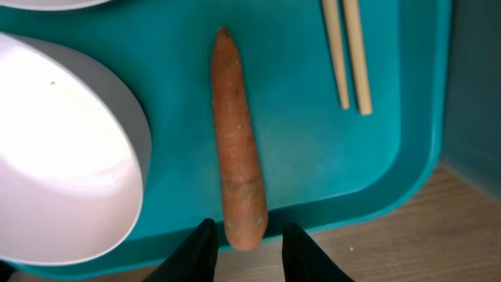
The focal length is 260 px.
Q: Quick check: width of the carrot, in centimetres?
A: 2.0
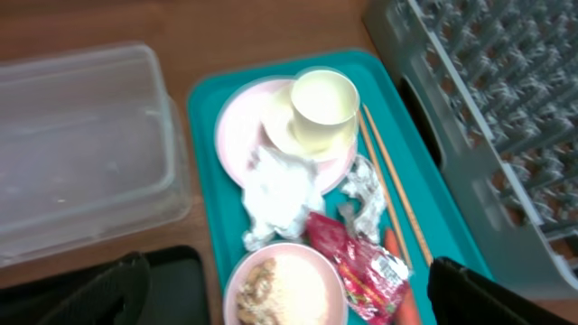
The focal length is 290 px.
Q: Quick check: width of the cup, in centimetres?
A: 7.2
